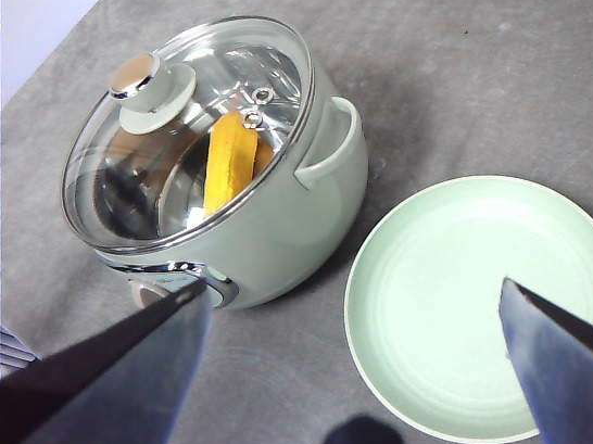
The lid at (197, 118) is at a depth of 47.7 cm.
The remaining forward travel before the fingers are even with the matte pale green plate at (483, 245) is 23.6 cm.
To be in line with the matte pale green plate, the fingertips should slide 10.3 cm to the right.
For alignment with the lid at (197, 118), the direction of travel is left.
